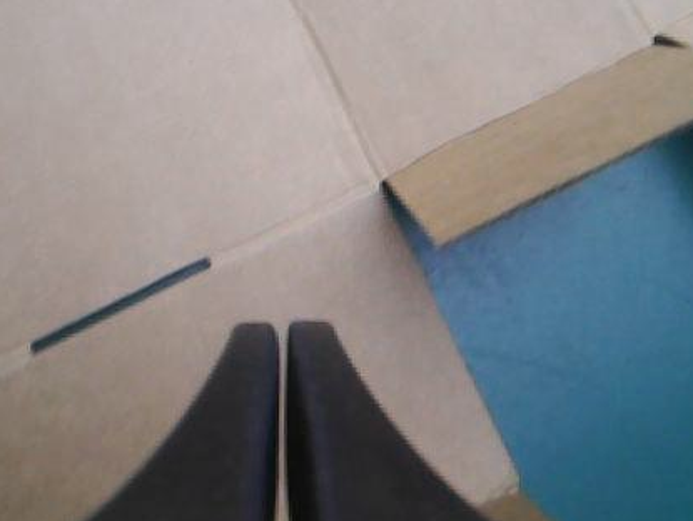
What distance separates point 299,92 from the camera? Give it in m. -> About 0.272 metres
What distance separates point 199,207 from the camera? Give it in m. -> About 0.265 metres
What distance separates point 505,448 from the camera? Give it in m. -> About 0.275 metres
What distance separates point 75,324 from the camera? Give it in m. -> About 0.257 metres
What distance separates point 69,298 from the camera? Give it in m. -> About 0.257 metres
